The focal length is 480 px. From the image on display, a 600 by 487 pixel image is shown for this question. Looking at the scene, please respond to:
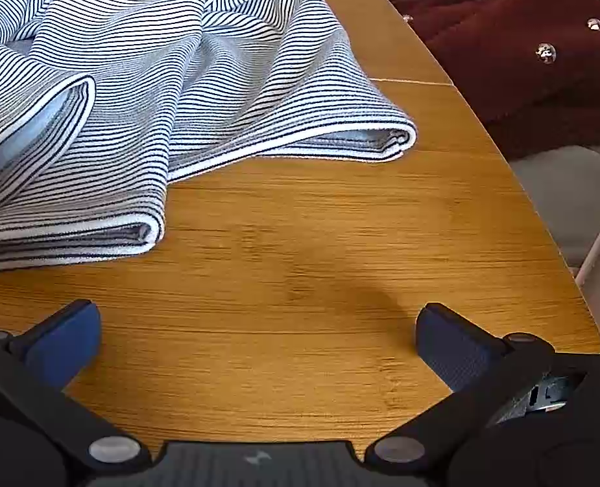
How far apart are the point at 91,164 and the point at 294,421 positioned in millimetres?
140

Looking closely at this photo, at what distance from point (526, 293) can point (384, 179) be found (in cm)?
8.6

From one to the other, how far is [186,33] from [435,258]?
225mm

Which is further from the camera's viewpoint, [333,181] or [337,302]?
[333,181]

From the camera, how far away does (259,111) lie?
0.231m

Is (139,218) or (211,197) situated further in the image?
(211,197)

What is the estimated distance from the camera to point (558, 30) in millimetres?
369

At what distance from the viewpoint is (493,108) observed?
35.8cm

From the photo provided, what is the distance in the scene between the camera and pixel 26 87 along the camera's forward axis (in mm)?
195

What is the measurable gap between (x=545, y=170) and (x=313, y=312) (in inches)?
11.26

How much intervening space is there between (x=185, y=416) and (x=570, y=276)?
6.24 inches

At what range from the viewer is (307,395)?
14.0 cm

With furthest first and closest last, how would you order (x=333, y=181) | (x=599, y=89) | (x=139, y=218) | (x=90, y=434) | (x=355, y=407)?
(x=599, y=89) > (x=333, y=181) > (x=139, y=218) > (x=355, y=407) > (x=90, y=434)

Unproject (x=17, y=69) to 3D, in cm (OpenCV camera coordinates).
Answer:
(-14.4, -8.7, 20.5)

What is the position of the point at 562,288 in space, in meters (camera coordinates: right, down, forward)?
(0.107, 0.020, 0.177)

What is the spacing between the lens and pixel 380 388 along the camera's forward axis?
14.3 cm

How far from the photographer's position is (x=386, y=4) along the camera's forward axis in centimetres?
45.9

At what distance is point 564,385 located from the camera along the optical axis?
0.081 m

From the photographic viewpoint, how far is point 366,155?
23.5 centimetres

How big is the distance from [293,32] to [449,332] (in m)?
0.227

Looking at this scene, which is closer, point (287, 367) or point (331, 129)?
point (287, 367)

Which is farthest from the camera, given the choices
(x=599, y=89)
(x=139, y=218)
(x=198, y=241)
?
(x=599, y=89)

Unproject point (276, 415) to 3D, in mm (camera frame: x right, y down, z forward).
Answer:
(-6, 50, 135)
